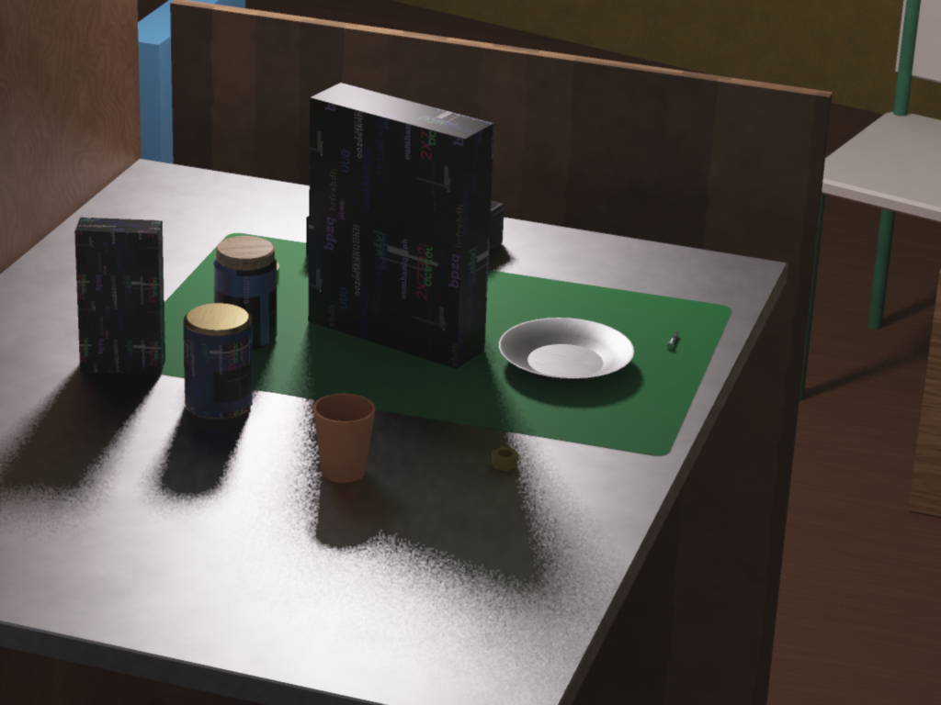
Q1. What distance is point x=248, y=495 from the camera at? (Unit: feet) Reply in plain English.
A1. I'd say 8.5 feet.

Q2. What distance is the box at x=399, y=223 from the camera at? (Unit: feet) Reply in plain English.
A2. I'd say 9.2 feet.

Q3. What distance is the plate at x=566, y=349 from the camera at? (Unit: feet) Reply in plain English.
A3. I'd say 9.5 feet.

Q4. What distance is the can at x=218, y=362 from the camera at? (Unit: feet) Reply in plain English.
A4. I'd say 8.8 feet.

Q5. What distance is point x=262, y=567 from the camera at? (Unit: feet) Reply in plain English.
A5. I'd say 8.0 feet.

